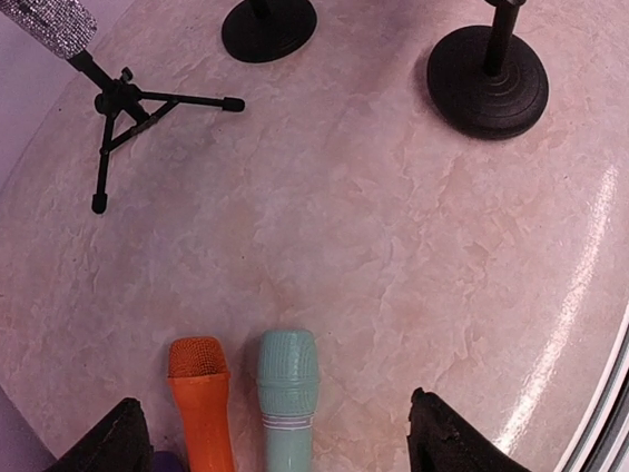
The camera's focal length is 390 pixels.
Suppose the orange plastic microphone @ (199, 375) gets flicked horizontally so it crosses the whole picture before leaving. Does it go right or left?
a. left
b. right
b. right
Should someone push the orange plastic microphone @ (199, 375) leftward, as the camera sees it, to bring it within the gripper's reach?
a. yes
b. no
b. no
